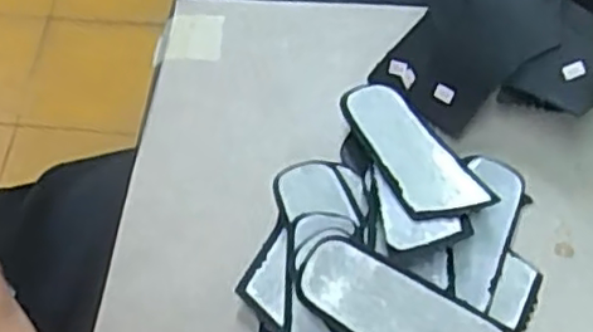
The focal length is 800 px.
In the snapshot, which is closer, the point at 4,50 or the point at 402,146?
the point at 402,146

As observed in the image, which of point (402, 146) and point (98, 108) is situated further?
point (98, 108)

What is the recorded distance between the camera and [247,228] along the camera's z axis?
0.311 meters

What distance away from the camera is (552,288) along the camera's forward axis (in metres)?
0.295

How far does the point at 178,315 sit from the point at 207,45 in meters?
0.122

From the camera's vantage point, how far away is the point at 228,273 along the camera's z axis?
304mm

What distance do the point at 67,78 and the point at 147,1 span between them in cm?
18.4

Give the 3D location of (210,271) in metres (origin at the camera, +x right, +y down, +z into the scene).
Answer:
(-0.032, 0.040, 0.305)

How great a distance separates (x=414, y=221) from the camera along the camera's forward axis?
0.948 ft

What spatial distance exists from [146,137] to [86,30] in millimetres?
1037

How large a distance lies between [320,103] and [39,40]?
1.093 metres

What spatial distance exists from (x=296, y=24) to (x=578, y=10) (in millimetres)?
121

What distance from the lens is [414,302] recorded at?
0.276 metres

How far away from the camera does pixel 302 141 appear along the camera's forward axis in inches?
12.82

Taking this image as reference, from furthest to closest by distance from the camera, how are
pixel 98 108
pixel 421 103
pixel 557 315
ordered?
1. pixel 98 108
2. pixel 421 103
3. pixel 557 315

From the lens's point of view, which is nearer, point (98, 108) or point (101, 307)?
point (101, 307)

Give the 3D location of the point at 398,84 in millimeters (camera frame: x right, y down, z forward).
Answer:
(42, -33, 332)

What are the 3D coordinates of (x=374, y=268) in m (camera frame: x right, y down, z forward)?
(0.027, 0.036, 0.276)

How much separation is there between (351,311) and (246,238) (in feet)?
0.181

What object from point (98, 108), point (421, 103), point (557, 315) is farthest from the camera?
point (98, 108)

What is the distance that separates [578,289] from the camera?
0.964 feet

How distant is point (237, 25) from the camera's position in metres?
0.362

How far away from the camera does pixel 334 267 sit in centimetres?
27.6
